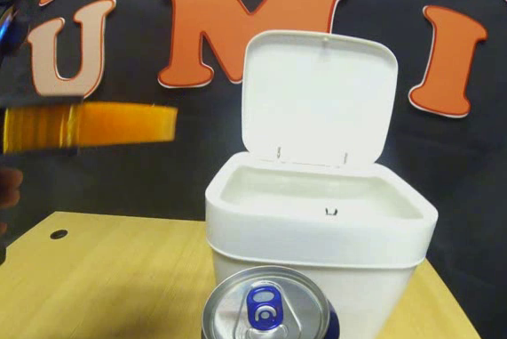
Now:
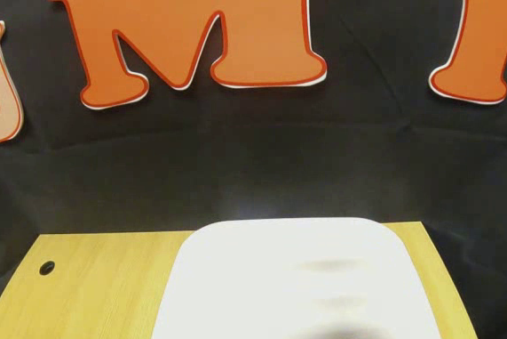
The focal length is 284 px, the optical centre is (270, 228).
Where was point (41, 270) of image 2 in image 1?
[51, 236]
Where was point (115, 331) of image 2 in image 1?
[118, 283]
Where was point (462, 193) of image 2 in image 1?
[442, 199]
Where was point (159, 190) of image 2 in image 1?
[190, 171]
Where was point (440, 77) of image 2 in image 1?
[417, 94]
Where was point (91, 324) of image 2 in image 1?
[93, 277]
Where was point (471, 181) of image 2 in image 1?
[448, 187]
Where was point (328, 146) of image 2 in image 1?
hidden
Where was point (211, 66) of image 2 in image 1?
hidden
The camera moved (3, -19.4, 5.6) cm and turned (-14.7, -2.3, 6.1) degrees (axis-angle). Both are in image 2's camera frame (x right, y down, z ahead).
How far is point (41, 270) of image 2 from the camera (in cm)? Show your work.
In image 1: (51, 236)
Lens distortion: too large to triangulate
Depth ≈ 55.9 cm
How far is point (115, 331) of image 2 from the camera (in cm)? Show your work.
In image 1: (118, 283)
Lens distortion: too large to triangulate
Depth ≈ 43.9 cm
